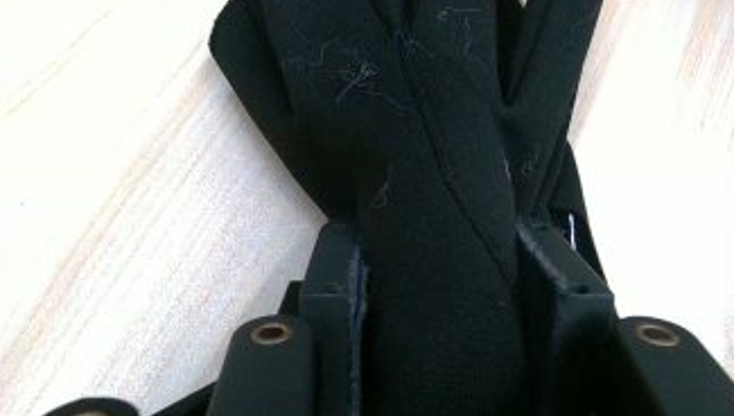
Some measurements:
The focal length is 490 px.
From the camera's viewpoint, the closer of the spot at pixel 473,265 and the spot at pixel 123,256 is the spot at pixel 473,265.
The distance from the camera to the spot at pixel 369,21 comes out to 0.091 m.
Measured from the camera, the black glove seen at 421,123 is 0.087 m away.
